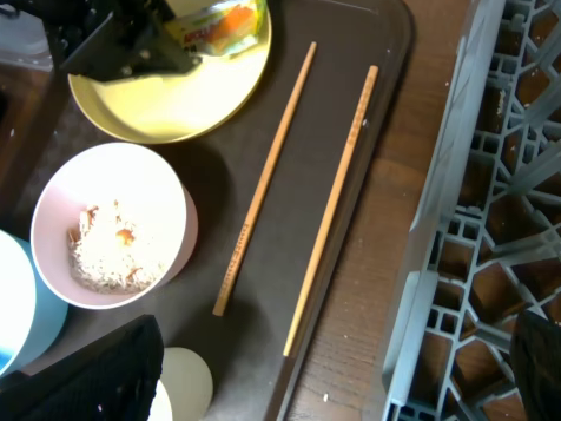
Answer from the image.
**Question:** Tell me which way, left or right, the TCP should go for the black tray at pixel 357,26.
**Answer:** Relative to the end effector, the black tray at pixel 357,26 falls on the right.

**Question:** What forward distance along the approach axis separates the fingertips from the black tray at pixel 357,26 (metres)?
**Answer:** The remaining forward travel before the fingers are even with the black tray at pixel 357,26 is 0.297 metres.

